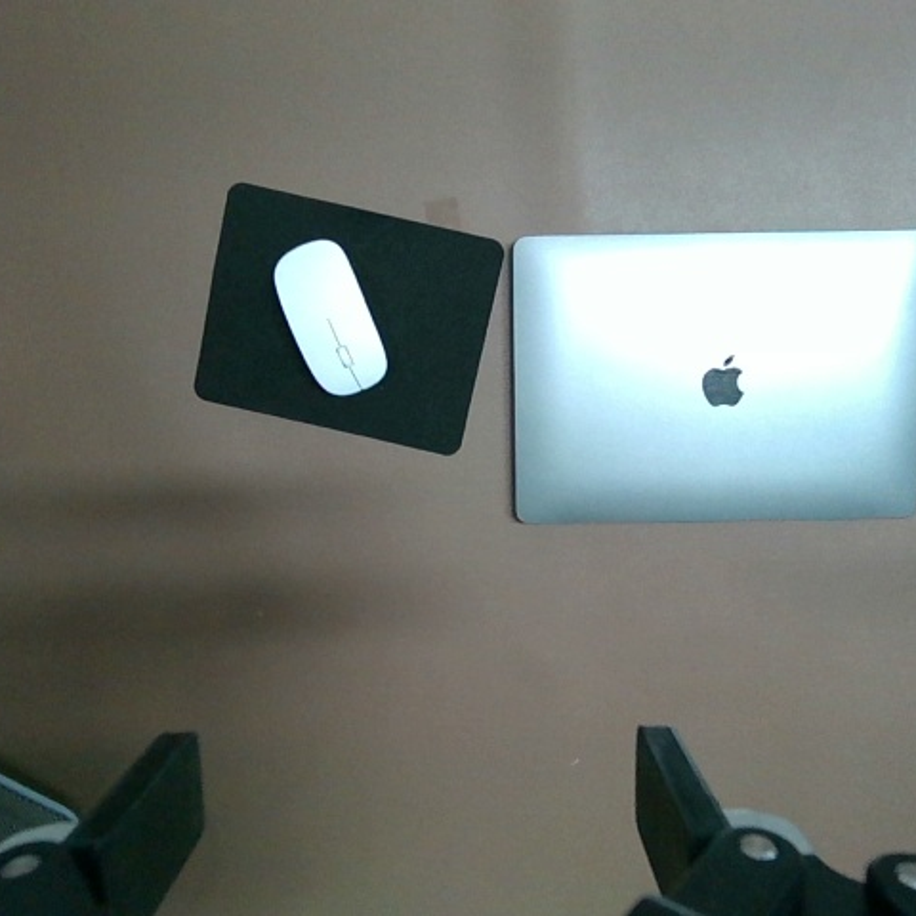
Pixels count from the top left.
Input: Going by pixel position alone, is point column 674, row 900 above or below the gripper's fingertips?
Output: In the photo, point column 674, row 900 is below the gripper's fingertips.
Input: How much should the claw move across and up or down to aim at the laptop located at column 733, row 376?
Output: Roughly 20.3 cm right and 9.4 cm up.
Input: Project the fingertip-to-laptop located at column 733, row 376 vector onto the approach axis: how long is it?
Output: That'd be 38.6 cm.
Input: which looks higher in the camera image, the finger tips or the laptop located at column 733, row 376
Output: The laptop located at column 733, row 376 is higher in the camera image.
